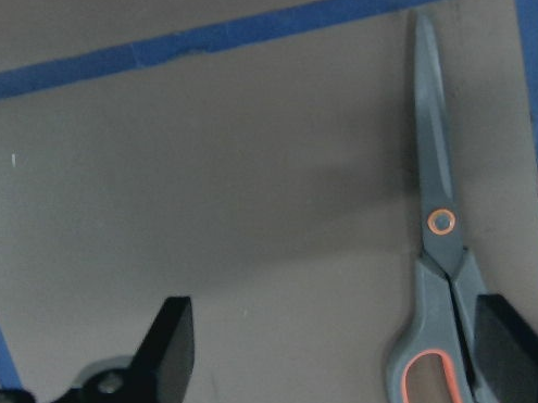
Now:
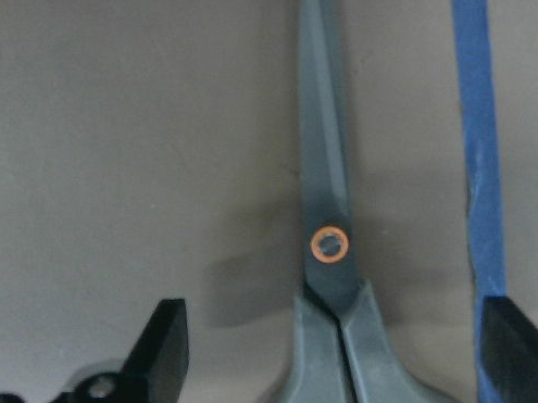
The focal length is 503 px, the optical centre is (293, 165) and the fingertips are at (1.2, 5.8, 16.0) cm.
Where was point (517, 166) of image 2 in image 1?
out of view
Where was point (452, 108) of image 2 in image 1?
[525, 116]
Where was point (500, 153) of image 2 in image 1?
out of view
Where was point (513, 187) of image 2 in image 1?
out of view
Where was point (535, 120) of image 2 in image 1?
out of view
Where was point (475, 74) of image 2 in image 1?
out of view
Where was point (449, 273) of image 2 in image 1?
[528, 238]
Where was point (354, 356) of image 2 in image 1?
[462, 302]
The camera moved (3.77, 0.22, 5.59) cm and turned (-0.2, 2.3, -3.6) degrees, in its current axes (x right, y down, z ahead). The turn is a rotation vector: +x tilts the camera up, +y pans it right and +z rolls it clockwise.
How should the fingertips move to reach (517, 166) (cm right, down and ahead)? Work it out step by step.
Match in image 1: out of view, so can't triangulate
Depth: about 14.6 cm
Right of the camera = (x - centre x) * depth / focal length = (517 - 293) * 14.6 / 503 = 6.5 cm
Down from the camera = (y - centre y) * depth / focal length = (166 - 165) * 14.6 / 503 = 0.0 cm
From the fingertips = (right, down, depth) - fingertips = (6.5, 0.0, 14.6) - (1.2, 5.8, 16.0) = (5.3, -5.8, -1.4) cm
Would closing now pinch that exact spot? no
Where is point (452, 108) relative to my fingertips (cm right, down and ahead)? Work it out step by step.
Match in image 1: (525, 116)
Lens distortion: small
Without the rotation = (525, 116) rotated by (0.2, -2.3, 3.6) degrees = (504, 129)
Parallax in x = 504 - 452 = 52 px
Pixels from centre = 504 - 293 = 211 px
Depth = (focal length * move right - pixels from centre * move ahead) / parallax = (503 * 3.77 - 211 * 5.59) / 52 = (1896.31 - 1179.49) / 52 = 716.82 / 52 = 13.8 cm
Right of the camera = (x - centre x) * depth / focal length = (452 - 293) * 13.8 / 503 = 4.4 cm
Down from the camera = (y - centre y) * depth / focal length = (108 - 165) * 13.8 / 503 = -1.6 cm
From the fingertips = (right, down, depth) - fingertips = (4.4, -1.6, 13.8) - (1.2, 5.8, 16.0) = (3.2, -7.4, -2.2) cm
Would closing now pinch that exact spot? no
